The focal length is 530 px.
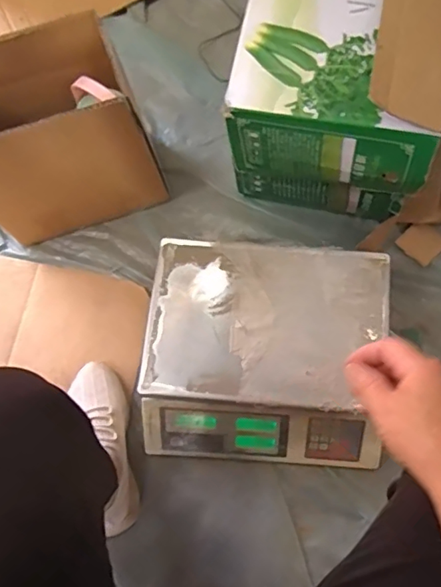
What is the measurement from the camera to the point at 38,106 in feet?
2.760

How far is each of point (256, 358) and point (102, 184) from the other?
371 millimetres

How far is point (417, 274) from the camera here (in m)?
0.821

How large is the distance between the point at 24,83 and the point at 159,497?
2.041 ft

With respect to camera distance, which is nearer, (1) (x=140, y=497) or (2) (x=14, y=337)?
(1) (x=140, y=497)

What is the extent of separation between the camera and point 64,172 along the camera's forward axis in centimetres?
80.5

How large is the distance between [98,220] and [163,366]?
0.327 meters

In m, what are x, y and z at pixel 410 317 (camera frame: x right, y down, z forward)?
(0.297, 0.040, 0.788)

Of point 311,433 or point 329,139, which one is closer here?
point 329,139

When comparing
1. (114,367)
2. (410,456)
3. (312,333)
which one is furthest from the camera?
(114,367)

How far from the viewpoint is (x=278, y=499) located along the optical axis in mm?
735

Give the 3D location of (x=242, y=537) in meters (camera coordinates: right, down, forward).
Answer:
(0.033, 0.351, 0.729)

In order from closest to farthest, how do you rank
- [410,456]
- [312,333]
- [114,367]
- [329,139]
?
[410,456], [329,139], [312,333], [114,367]

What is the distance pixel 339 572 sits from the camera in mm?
426

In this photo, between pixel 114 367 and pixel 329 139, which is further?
pixel 114 367

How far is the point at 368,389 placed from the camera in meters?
0.370

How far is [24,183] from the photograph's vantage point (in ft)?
2.624

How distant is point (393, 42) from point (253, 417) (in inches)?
19.74

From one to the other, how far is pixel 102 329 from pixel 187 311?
7.27 inches

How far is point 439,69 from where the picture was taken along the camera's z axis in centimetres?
60.9

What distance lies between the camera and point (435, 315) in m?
0.789

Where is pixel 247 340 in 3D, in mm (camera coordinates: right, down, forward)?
(39, 67, 717)

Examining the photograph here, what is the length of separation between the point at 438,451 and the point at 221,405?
0.417 meters
